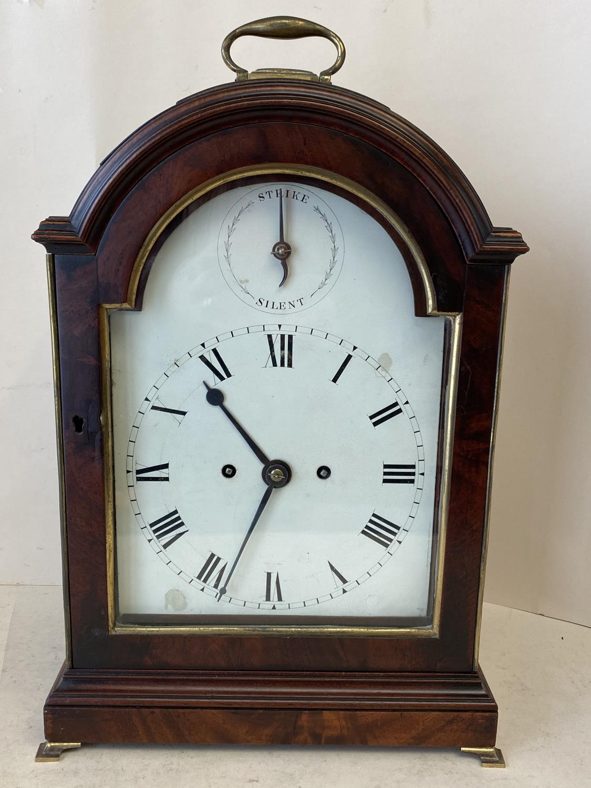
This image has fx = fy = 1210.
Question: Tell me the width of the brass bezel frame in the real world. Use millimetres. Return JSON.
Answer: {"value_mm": 214}

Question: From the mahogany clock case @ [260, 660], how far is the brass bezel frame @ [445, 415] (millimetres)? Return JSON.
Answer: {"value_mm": 194}

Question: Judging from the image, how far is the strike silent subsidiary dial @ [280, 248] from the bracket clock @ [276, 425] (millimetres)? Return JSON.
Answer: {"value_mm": 111}

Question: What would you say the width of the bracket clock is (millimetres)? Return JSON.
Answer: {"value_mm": 267}

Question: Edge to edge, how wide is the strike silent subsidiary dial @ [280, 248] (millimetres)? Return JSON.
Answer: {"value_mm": 77}

